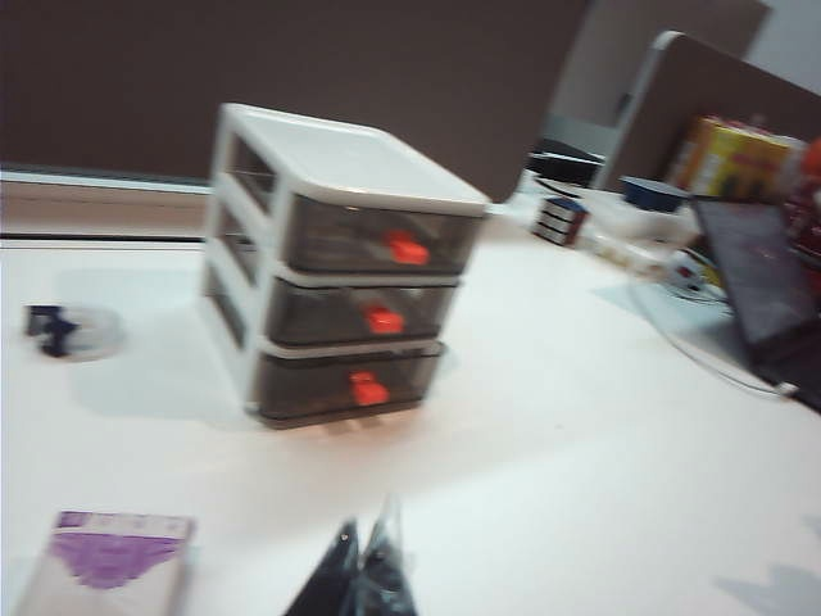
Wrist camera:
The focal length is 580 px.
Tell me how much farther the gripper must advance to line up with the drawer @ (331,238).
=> 235 mm
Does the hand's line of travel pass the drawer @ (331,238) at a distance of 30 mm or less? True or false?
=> false
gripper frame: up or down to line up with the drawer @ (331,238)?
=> down
